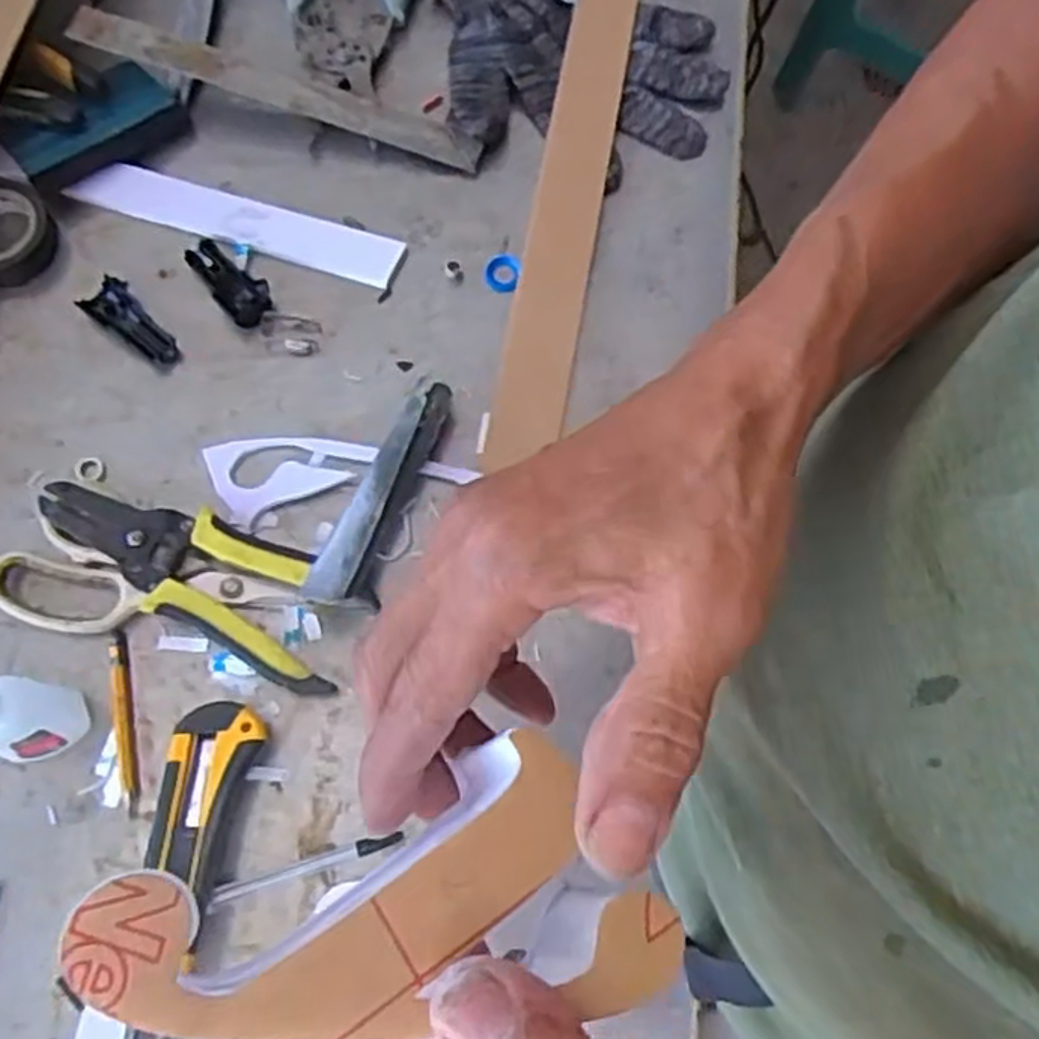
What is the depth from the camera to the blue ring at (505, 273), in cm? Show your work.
Edges: (502, 253), (502, 293)
True span across the line of sight ~ 2.3 cm
Span in the image = 293 - 253 = 40 px
Focal length ~ 990 px
Depth = focal length * true span / span in the image = 990 * 2.3 / 40 = 56.9 cm
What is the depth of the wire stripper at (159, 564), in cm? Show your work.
Edges: (71, 481), (332, 695)
True span across the line of sight ~ 17.2 cm
Span in the image = sqrt((332 - 71)**2 + (695 - 481)**2) = 338 px
Depth = focal length * true span / span in the image = 990 * 17.2 / 338 = 50.4 cm
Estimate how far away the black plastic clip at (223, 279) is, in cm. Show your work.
Edges: (187, 249), (257, 327)
True span across the line of sight ~ 6.0 cm
Span in the image = sqrt((257 - 187)**2 + (327 - 249)**2) = 105 px
Depth = focal length * true span / span in the image = 990 * 6.0 / 105 = 56.6 cm
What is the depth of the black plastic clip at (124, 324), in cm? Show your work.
Edges: (97, 290), (180, 360)
True span across the line of sight ~ 6.1 cm
Span in the image = sqrt((180 - 97)**2 + (360 - 290)**2) = 109 px
Depth = focal length * true span / span in the image = 990 * 6.1 / 109 = 55.4 cm
